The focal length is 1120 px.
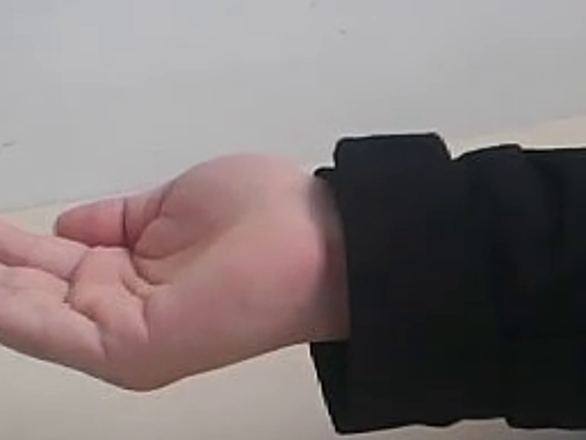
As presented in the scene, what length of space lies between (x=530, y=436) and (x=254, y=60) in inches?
12.71

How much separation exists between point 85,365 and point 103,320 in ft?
0.049

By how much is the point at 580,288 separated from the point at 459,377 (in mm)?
42

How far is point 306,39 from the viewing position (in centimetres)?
67.5

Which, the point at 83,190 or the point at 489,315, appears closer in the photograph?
the point at 489,315

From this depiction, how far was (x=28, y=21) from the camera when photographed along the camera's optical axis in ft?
2.164

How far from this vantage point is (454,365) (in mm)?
315

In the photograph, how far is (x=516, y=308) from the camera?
31.2cm

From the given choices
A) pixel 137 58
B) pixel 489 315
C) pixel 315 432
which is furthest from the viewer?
pixel 137 58

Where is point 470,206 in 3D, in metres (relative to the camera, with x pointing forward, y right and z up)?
(0.320, 0.051, 0.004)

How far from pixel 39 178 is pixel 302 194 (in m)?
0.396

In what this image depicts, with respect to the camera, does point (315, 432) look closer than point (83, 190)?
Yes

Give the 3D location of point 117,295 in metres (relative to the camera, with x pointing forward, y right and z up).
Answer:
(0.352, -0.055, -0.024)

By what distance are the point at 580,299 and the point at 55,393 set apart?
29.5 cm

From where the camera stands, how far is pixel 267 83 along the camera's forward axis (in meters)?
0.685

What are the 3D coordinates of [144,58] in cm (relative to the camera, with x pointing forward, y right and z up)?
(67.4, -8.8, 9.6)

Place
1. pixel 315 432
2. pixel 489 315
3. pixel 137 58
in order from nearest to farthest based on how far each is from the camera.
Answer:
pixel 489 315
pixel 315 432
pixel 137 58

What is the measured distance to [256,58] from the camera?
2.224 ft

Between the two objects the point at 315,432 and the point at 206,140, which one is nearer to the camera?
the point at 315,432

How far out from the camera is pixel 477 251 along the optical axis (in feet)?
1.029

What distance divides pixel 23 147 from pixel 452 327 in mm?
440

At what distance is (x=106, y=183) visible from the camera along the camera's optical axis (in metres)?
0.707

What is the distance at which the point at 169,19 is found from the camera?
0.664 metres
